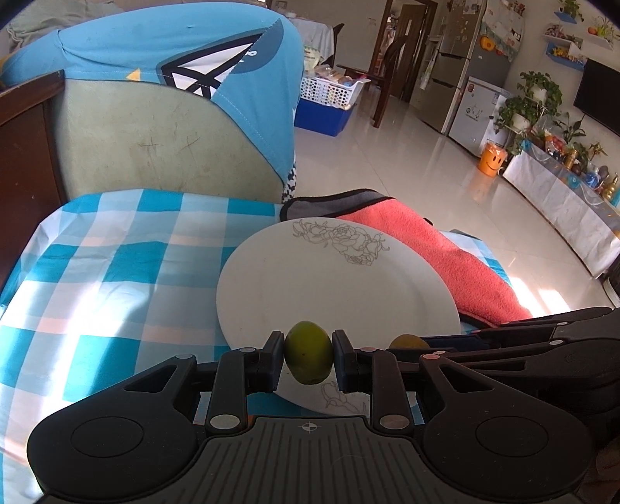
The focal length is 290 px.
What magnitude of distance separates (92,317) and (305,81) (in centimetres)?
167.6

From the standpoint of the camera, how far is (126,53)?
7.66 inches

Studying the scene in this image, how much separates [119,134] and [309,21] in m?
2.286

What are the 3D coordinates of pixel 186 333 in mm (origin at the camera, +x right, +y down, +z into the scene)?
(-91, 49, 196)

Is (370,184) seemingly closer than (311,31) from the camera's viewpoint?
Yes

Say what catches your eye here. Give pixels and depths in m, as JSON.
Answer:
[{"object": "plate", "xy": [310, 279], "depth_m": 0.252}, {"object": "green fruit", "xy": [308, 352], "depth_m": 0.134}]

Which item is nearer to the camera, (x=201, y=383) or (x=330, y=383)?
(x=201, y=383)

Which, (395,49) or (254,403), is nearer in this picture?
(254,403)

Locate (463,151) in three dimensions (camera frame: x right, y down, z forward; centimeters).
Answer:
(145.3, -111.1, 232.2)

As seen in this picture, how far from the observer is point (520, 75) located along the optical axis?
161.4 centimetres

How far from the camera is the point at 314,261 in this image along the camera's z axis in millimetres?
268

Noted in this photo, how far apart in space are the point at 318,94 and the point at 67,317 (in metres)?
1.671

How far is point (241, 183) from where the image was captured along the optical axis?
33.3cm

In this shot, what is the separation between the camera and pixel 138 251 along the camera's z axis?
0.807 ft

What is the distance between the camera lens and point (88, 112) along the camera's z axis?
8.95 inches

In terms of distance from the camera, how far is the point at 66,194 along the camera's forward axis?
0.286m

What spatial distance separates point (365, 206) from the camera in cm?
32.2

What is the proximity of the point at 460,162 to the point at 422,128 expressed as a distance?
2.694 ft
